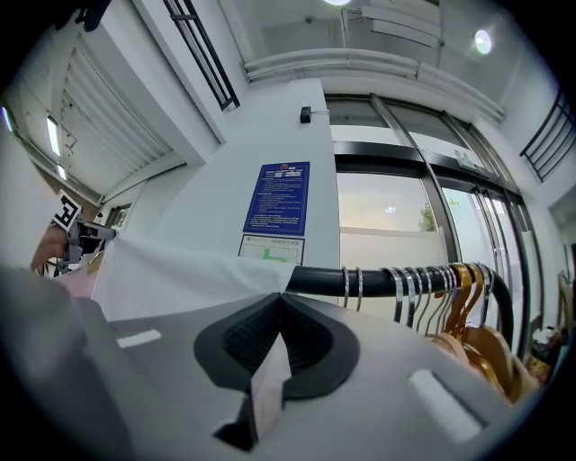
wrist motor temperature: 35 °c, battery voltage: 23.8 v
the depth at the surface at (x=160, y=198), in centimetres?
~103.0 cm

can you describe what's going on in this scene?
this is a wide fisheye view of a bright indoor space with white walls and tall glass doors. a clothes rail with metal-hooked hangers runs across the middle, with some white fabric next to it. off to the left, a hand is near another device with a black and white square marker on it.

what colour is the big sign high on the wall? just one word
blue

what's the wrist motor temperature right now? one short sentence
the wrist motor temperature is 35 °c.

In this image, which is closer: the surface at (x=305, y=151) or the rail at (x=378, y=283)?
The rail at (x=378, y=283)

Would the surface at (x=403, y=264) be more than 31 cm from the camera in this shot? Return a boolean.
True

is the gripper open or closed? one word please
closed

